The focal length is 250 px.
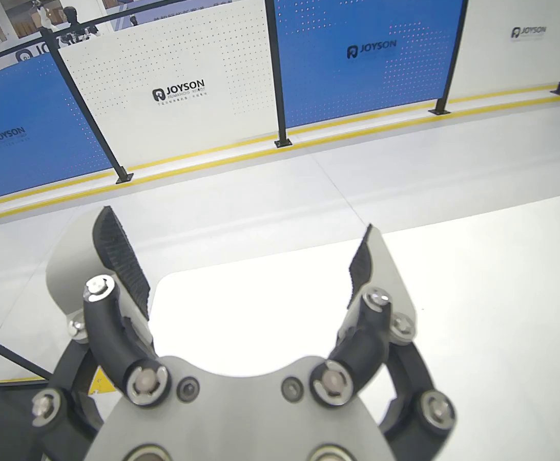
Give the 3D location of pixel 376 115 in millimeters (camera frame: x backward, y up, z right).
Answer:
(-2179, 1009, 849)

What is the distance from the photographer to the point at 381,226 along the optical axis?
1365 millimetres

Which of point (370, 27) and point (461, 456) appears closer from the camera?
point (461, 456)

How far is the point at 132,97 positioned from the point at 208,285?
188.8cm

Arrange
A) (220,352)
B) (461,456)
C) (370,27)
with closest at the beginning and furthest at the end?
(461,456)
(220,352)
(370,27)

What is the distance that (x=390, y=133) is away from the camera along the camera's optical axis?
200.9 centimetres

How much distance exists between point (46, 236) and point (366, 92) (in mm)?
2779

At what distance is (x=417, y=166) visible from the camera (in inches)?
66.98

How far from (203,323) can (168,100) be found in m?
1.884

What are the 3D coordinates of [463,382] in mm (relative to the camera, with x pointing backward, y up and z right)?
(-310, -182, 219)

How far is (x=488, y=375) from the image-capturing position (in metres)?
0.312

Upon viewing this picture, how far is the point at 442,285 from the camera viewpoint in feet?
1.330

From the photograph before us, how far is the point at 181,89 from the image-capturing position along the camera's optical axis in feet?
5.496

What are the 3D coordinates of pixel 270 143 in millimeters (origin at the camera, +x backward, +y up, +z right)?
(-2098, 760, -78)

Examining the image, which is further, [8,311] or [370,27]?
[370,27]

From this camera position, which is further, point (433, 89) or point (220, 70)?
point (433, 89)

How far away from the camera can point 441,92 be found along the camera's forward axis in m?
2.165

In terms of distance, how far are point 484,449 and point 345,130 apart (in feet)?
7.076

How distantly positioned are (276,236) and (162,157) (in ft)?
4.457

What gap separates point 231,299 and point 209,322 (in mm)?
52

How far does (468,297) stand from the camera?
389 mm

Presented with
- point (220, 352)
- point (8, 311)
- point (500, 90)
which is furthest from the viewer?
point (500, 90)

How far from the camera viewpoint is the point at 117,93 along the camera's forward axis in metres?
1.586
